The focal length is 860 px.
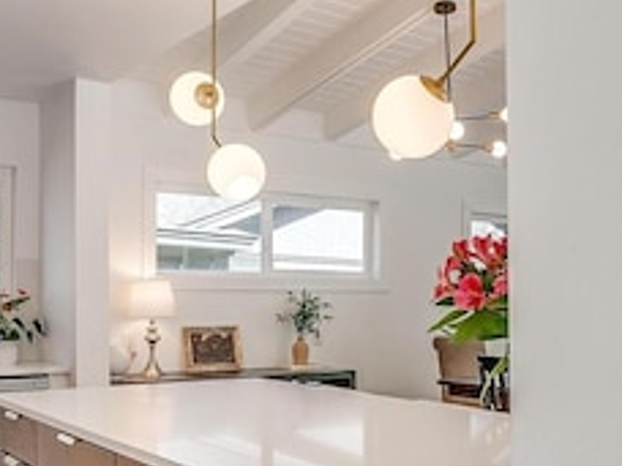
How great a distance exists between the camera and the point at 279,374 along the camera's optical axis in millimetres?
5695

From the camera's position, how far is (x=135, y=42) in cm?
413

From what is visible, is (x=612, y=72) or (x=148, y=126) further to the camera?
(x=148, y=126)

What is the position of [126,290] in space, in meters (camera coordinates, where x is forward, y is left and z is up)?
(5.53, 1.10, -0.38)

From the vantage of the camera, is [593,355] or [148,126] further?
[148,126]

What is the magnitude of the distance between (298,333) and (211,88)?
310 cm

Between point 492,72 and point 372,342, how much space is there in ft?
7.18

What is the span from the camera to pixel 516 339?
1004 mm

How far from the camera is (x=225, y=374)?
5.64 meters

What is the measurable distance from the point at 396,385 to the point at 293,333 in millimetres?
1039

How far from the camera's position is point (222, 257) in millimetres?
6030

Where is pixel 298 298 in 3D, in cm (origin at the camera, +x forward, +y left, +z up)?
(618, 6, -48)

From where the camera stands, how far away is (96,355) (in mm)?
4772

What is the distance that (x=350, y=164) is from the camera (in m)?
6.54

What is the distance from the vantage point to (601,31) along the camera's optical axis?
921mm

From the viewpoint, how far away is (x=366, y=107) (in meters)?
6.08

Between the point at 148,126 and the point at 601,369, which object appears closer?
the point at 601,369

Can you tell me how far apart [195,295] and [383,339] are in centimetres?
158

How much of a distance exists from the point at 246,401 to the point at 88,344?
6.78ft

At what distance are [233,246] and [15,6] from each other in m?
2.65

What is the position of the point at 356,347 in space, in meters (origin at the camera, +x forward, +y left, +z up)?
(6.44, -0.36, -0.88)
